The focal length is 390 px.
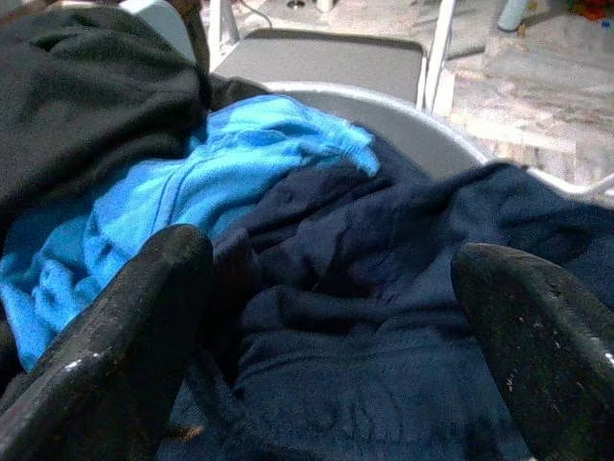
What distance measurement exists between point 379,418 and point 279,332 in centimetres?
4.6

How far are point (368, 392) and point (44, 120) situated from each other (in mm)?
183

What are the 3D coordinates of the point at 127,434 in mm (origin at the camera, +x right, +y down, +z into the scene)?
(-29, 33, 62)

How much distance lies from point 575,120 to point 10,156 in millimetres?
1488

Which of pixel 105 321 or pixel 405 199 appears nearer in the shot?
pixel 105 321

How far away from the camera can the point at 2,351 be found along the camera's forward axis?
0.163 meters

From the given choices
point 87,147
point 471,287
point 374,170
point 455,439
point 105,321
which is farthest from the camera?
point 374,170

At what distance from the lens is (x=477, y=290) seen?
0.305 feet

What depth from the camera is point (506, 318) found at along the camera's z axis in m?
0.081

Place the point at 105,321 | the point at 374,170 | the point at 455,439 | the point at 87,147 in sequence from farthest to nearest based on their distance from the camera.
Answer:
the point at 374,170 → the point at 87,147 → the point at 455,439 → the point at 105,321

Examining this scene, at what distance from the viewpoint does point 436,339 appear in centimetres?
15.2

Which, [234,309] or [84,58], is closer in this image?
[234,309]

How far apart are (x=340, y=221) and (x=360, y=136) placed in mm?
78

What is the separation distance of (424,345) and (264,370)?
62 millimetres

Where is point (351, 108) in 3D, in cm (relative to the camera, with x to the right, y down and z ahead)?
(3.5, -10.5, 33.2)

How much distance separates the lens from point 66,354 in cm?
5.7

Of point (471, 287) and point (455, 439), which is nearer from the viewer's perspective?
point (471, 287)

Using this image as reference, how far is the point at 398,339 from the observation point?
155mm

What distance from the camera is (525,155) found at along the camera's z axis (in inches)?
45.39

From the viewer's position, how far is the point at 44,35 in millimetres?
197

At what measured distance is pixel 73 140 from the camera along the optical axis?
177 mm

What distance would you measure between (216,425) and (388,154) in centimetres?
22.8

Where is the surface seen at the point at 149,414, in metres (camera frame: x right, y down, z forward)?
(-0.028, 0.032, 0.068)
